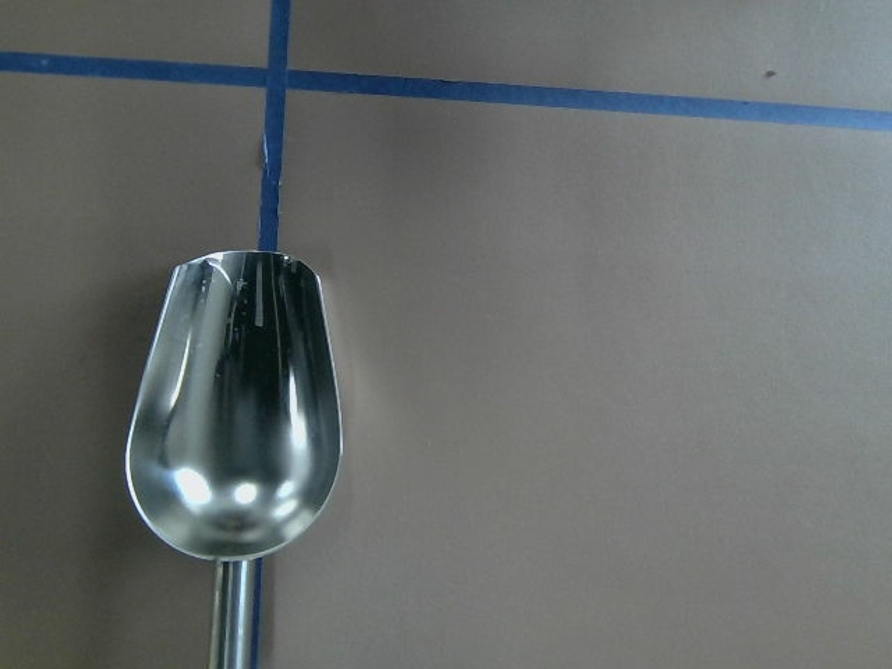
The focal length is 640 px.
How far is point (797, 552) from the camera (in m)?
0.359
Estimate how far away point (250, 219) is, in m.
0.338
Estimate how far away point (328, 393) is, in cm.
31.8
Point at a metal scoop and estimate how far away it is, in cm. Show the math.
Location: (233, 445)
Edge pixels: (130, 432), (333, 482)
Apparent size = √((333 - 130)² + (482 - 432)²) = 209 px
Physical size ≈ 9.8 cm
Depth = focal length · physical size / apparent size = 640 · 9.8 / 209 = 30.0 cm
